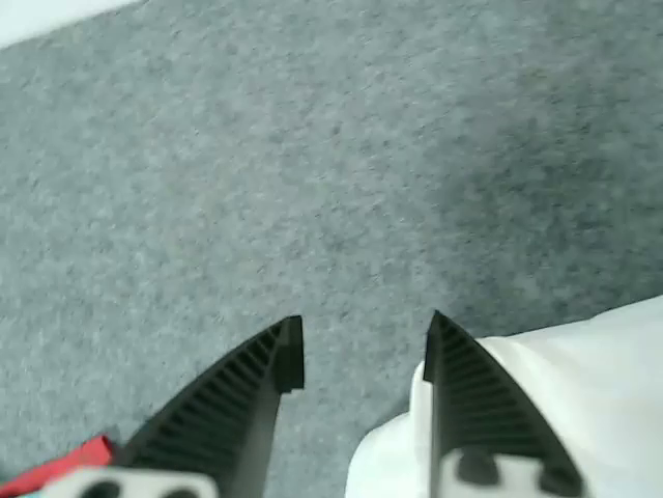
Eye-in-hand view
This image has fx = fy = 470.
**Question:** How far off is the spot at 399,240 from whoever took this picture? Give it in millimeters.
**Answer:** about 244 mm

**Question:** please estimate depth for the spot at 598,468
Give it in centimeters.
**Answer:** about 20.3 cm

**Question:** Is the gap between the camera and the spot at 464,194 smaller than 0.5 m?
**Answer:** yes

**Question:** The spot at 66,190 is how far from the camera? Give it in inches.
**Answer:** about 12.6 in

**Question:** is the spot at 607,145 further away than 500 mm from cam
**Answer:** no

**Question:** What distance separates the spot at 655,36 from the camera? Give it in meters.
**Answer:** about 0.219 m

